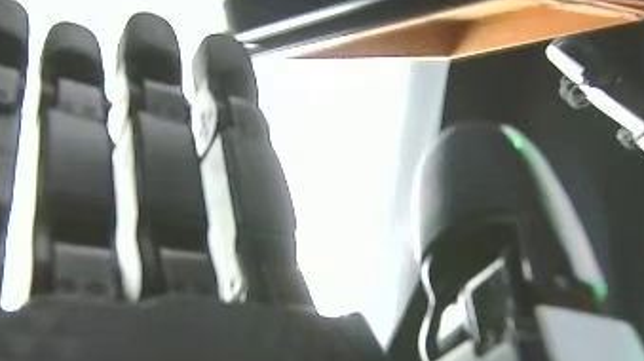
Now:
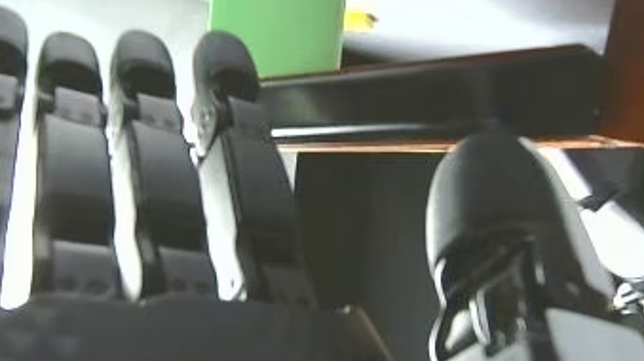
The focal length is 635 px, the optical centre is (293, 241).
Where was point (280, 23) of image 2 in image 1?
out of view
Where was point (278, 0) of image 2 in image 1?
out of view
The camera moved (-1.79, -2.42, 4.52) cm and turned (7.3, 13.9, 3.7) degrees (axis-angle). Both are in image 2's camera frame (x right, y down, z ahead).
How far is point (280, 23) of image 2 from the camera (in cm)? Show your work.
In image 1: out of view, so can't triangulate
Depth by eye ≈ 30.6 cm
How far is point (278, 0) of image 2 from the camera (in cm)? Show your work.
In image 1: out of view, so can't triangulate
Depth by eye ≈ 30.4 cm
